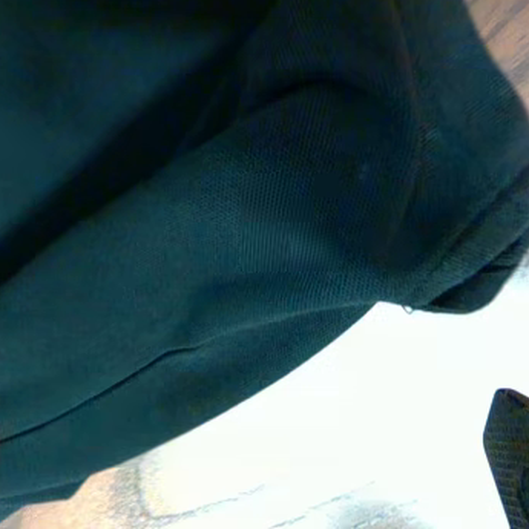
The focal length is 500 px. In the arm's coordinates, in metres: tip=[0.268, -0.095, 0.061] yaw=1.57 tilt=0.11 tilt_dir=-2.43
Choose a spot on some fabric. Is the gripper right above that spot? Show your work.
Fabric: pixel (106, 178)
Going straight down, the gripper lands at: (253, 280)
Error right in the image ≈ -0.048 m
Error up in the image ≈ 0.033 m
Image right, in the arm's axes = (cos(yaw), sin(yaw)) = (cos(1.57), sin(1.57)) = (0.001, 1.000)
Image up, in the arm's axes = (-sin(yaw), cos(yaw)) = (-1.000, 0.001)
Move = error right × image right + error up × image up = -0.048 × (0.001, 1.000) + 0.033 × (-1.000, 0.001) = (-0.033, -0.048) m
Target = tip + move = (0.268, -0.095) + (-0.033, -0.048) = (0.235, -0.143) m
Length of the move = √((-0.033)² + (-0.048)²) = 0.058 m
Lined up (within 0.02 m)? 0.058 ≥ 0.02, so no
